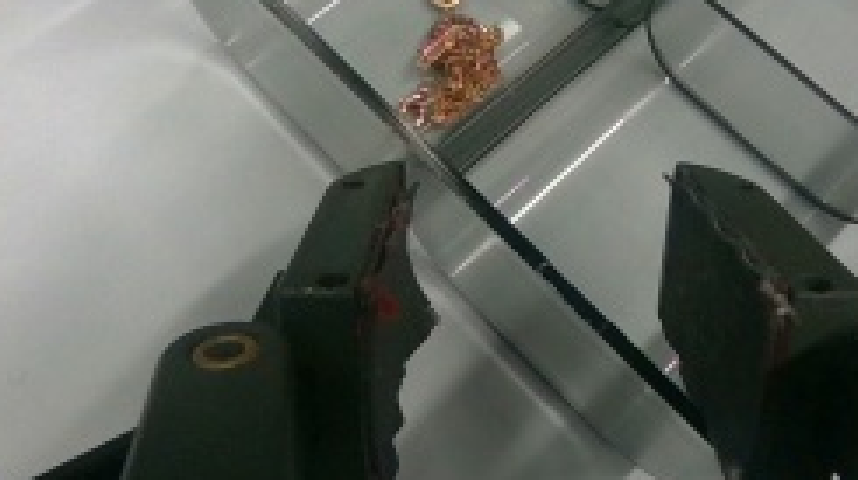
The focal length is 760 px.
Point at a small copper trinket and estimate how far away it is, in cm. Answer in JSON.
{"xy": [457, 61], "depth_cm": 14.7}
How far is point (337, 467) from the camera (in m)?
0.071
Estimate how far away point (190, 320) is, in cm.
13.2
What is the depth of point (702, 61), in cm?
14.0
